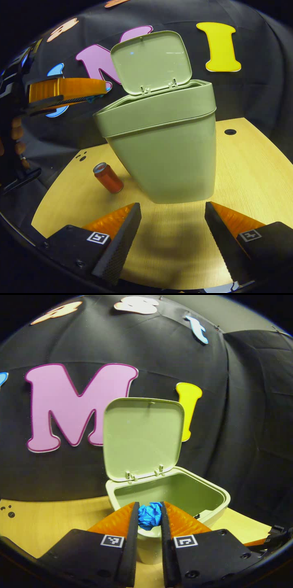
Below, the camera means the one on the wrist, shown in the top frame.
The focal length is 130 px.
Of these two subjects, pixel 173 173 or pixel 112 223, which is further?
pixel 173 173

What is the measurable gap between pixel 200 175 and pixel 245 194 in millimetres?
155

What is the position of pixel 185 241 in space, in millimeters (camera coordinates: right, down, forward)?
(71, 230, 199)

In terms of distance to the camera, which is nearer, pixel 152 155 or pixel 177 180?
pixel 152 155

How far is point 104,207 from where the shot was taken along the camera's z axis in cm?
37.5

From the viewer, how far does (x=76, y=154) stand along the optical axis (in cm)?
89.9

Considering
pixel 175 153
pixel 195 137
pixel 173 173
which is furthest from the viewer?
pixel 173 173

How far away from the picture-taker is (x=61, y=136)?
76.5cm

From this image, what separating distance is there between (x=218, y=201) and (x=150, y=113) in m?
0.273

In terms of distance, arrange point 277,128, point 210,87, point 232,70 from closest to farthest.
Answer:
1. point 210,87
2. point 232,70
3. point 277,128

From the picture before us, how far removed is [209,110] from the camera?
157 millimetres

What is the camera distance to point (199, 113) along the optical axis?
157 millimetres

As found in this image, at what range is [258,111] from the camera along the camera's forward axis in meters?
0.462

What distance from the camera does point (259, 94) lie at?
0.394 m

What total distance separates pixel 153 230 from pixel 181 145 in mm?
239

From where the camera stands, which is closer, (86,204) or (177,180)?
(177,180)

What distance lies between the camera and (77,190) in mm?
503

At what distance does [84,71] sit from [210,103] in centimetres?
56.9

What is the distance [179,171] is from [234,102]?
51.1cm

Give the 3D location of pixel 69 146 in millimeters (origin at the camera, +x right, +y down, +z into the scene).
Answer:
(-589, -4, 865)

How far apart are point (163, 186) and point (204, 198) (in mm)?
112

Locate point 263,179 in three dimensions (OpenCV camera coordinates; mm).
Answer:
(308, 100, 236)

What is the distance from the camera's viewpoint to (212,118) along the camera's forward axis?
0.553ft
